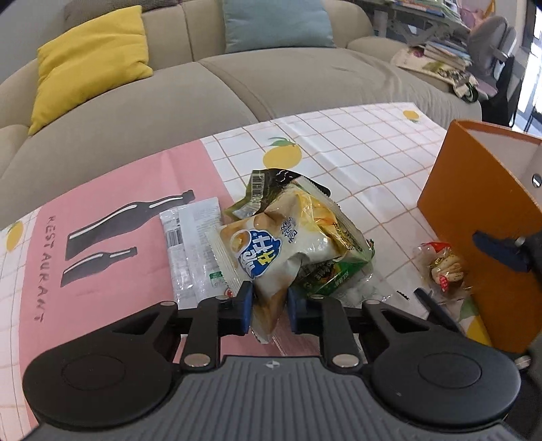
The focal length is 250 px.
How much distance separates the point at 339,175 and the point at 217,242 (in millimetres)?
175

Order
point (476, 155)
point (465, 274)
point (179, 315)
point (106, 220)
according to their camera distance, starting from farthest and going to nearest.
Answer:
point (106, 220) → point (465, 274) → point (476, 155) → point (179, 315)

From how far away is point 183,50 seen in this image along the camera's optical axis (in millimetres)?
754

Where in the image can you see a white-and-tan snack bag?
(271, 250)

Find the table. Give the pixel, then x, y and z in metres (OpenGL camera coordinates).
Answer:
[355,152], at (0.115, 0.104, -0.329)

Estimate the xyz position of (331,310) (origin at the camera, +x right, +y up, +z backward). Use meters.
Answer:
(0.023, -0.032, -0.091)

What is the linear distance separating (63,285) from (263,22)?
0.988 m

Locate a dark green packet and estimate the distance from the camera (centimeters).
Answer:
(262, 190), 25.1 centimeters

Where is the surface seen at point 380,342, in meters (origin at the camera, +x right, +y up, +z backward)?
(0.036, -0.039, -0.072)

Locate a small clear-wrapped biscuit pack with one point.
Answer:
[444, 267]

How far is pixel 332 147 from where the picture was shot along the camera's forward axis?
13.23 inches

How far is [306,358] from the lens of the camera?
0.202ft

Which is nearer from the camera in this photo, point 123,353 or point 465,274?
point 123,353

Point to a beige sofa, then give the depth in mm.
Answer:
[221,88], 515 mm

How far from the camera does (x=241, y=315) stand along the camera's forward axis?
0.317 feet

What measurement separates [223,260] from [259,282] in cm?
4.4

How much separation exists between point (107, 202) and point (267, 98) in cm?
36.6

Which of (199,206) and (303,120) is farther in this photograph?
(303,120)

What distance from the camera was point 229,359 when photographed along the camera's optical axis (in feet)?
0.199

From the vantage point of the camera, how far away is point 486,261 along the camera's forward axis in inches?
6.40

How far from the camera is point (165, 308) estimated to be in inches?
3.42

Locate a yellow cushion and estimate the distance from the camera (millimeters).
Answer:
(91, 60), 494 millimeters

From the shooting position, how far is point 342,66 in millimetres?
595
